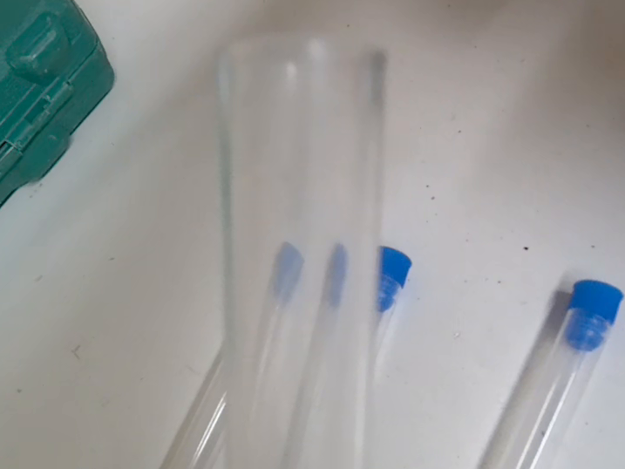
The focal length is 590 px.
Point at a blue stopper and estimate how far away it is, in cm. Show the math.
Pixel: (597, 301)
Opposite edges: (580, 349), (601, 281)
Size in the image = √((601 - 580)² + (349 - 281)²) = 71 px
Actual size ≈ 2.3 cm
Depth = focal length · actual size / size in the image = 590 · 2.3 / 71 = 19.1 cm
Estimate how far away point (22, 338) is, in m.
0.252
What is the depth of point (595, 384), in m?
0.200
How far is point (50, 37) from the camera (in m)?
0.245
